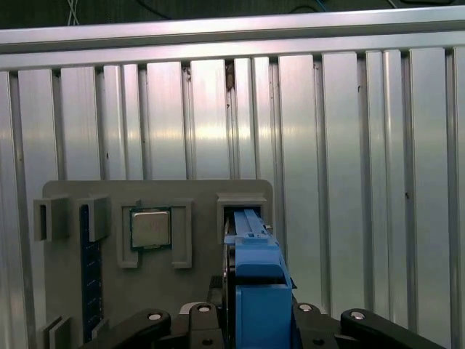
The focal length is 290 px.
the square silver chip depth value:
24.9 cm
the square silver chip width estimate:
3.2 cm
